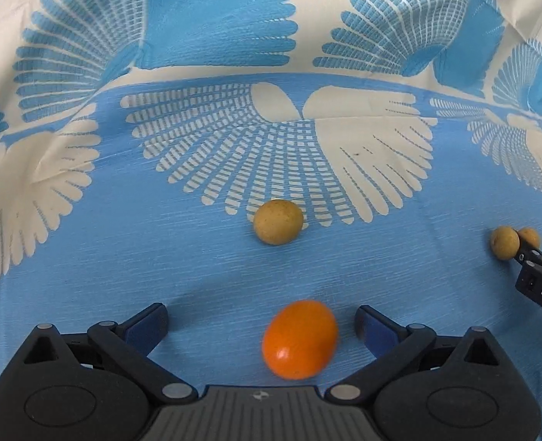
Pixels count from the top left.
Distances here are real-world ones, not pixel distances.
* **straight-line distance the spot at pixel (254, 54) to the spot at pixel (134, 159):** 118 mm
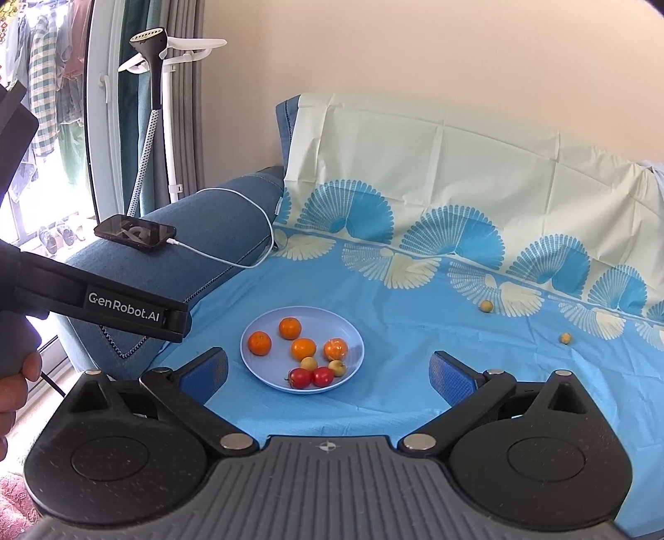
* **straight-line distance the spot at pixel (345, 352) to the spot at pixel (208, 266):** 308 mm
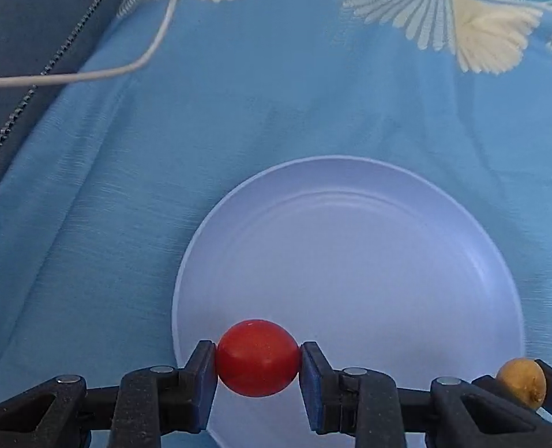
* **straight-line distance the spot at pixel (449, 91) to the spot at pixel (349, 268):** 195 mm
